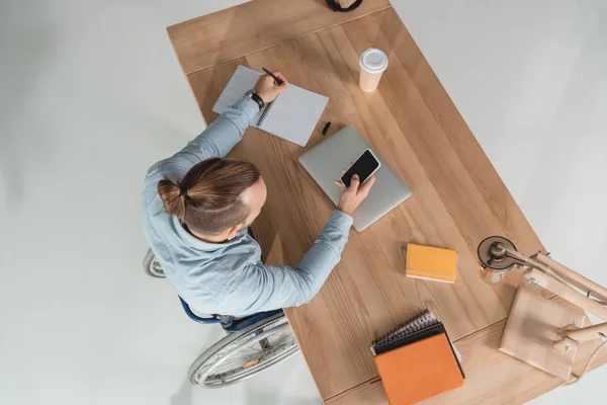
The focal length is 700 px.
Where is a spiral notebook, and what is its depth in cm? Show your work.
Position in the image: (278, 111)
Endpoints: (225, 88), (317, 122)
Size in the image = sqrt((317 - 225)^2 + (122 - 88)^2) = 98 px
True size: about 33.5 cm
Distance from the camera = focal length * true size / size in the image = 700 * 33.5 / 98 = 239.3 cm
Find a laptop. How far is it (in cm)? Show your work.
Position in the image: (340, 160)
Endpoints: (317, 145), (393, 208)
Size in the image = sqrt((393 - 317)^2 + (208 - 145)^2) = 99 px
True size: about 32.1 cm
Distance from the camera = focal length * true size / size in the image = 700 * 32.1 / 99 = 227.0 cm
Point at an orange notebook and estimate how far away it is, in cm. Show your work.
Position in the image: (431, 263)
Endpoints: (407, 258), (456, 268)
Size in the image = sqrt((456 - 407)^2 + (268 - 258)^2) = 50 px
True size: about 15.7 cm
Distance from the camera = focal length * true size / size in the image = 700 * 15.7 / 50 = 219.8 cm
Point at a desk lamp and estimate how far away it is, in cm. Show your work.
Position in the image: (543, 315)
Endpoints: (493, 236), (587, 370)
Size in the image = sqrt((587 - 493)^2 + (370 - 236)^2) = 164 px
True size: about 48.4 cm
Distance from the camera = focal length * true size / size in the image = 700 * 48.4 / 164 = 206.6 cm
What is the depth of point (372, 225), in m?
2.24
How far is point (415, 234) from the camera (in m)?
2.23
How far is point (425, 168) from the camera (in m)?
2.31
